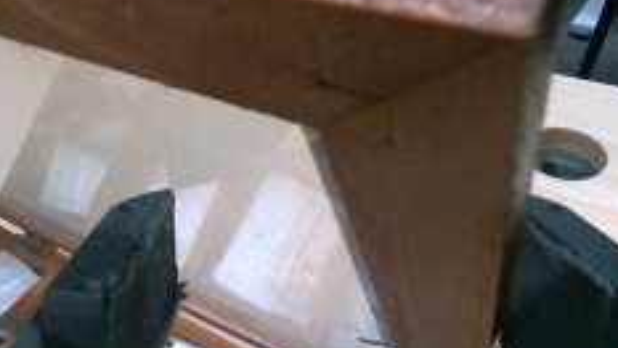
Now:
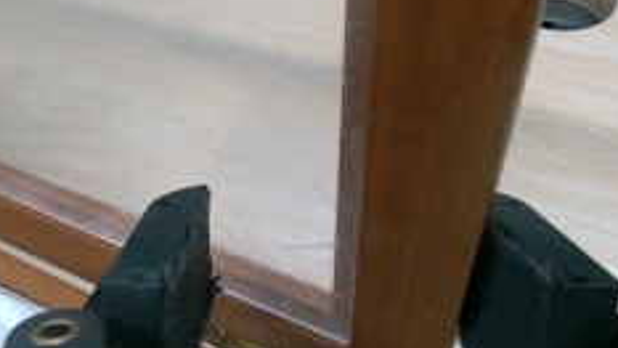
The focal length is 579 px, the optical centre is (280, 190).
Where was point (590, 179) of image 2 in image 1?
hidden
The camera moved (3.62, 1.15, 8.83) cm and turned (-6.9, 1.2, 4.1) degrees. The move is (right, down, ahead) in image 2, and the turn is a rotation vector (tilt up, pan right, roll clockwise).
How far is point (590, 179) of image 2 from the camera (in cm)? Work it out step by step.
Same point in image 1: hidden, so can't triangulate
Estimated depth ≈ 20.7 cm
